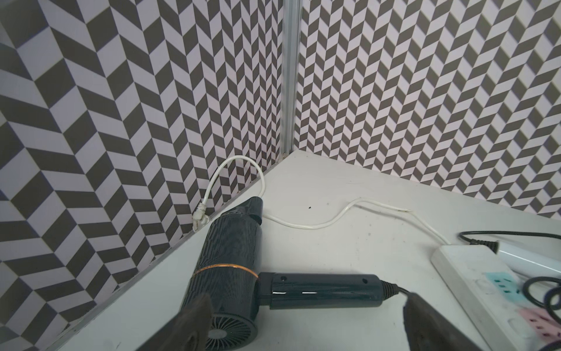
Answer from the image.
I need to know: is pixel [527, 65] nearer the camera than pixel [162, 172] is?
=> no
Distance of pixel [242, 251] relative to pixel [162, 172]? Don't use digits.
=> eighteen centimetres
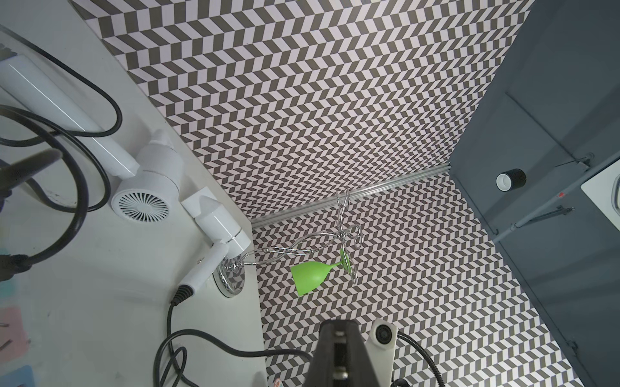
I need to know: is pixel [162, 11] nearer the camera than pixel [218, 310] is?
=> yes
Distance of pixel [162, 11] relative to pixel [414, 239]? Don't use digits.
=> ninety-five centimetres
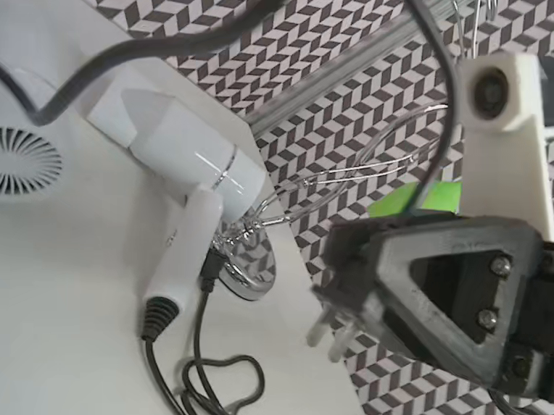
I need to know: is pixel [64, 170] nearer the camera than pixel [249, 63] is?
=> yes
Distance of pixel [270, 49] relative to pixel [4, 376]? Don't use digits.
=> sixty-six centimetres
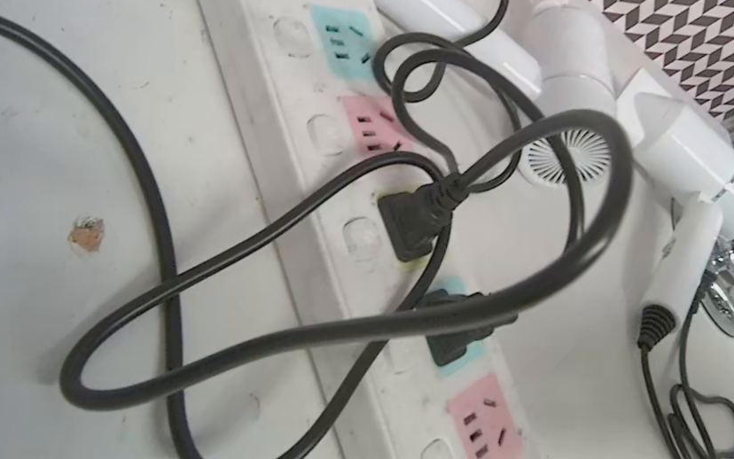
I need to know: is pixel [491, 120] nearer the camera than pixel [144, 397] is?
=> no
Distance of pixel [16, 73] relative to pixel [144, 397]? Don't use digits.
=> eleven centimetres
